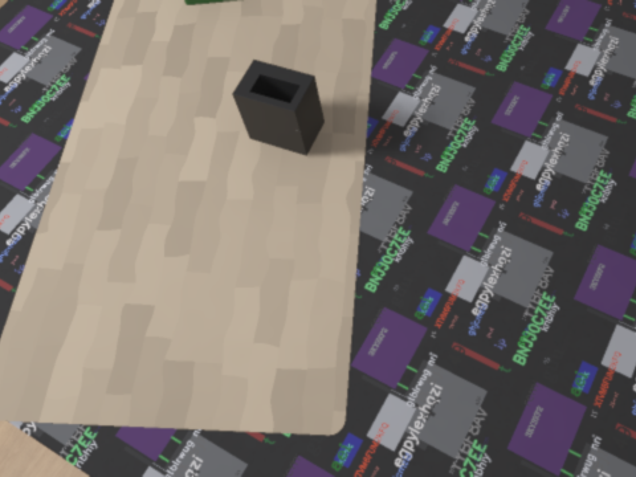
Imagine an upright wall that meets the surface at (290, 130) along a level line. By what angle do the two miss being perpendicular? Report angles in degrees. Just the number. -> 90
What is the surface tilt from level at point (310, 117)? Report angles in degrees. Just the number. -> 90
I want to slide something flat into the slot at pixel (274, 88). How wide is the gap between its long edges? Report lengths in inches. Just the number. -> 0.9
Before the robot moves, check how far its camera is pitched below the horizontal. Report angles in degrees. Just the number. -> 61
